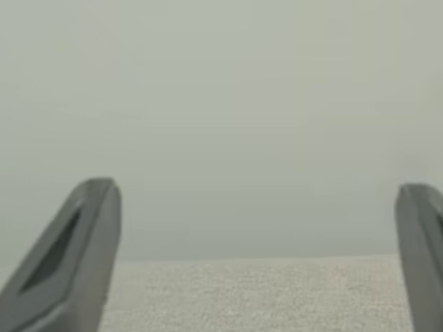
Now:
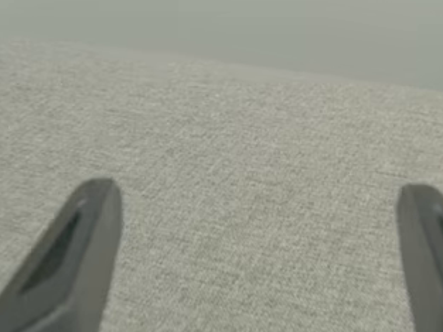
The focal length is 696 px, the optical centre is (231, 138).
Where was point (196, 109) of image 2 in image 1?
[113, 298]
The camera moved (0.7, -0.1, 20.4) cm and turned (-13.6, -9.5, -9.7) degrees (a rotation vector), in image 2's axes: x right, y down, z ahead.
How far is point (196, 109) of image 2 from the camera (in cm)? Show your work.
In image 1: (113, 298)
Lens distortion: small
With the camera's turn undone = (113, 298) rotated by (13.6, 9.5, 9.7) degrees = (220, 118)
Disparity in x = 220 − 196 = 24 px
Pixels from centre = 220 − 231 = -11 px
Depth = (focal length × move right − pixels from centre × move ahead) ÷ disparity = (696 × 0.7 − (-11) × 20.4) ÷ 24 = (487.2 − (-224.4)) ÷ 24 = 711.6 ÷ 24 = 29.7 cm
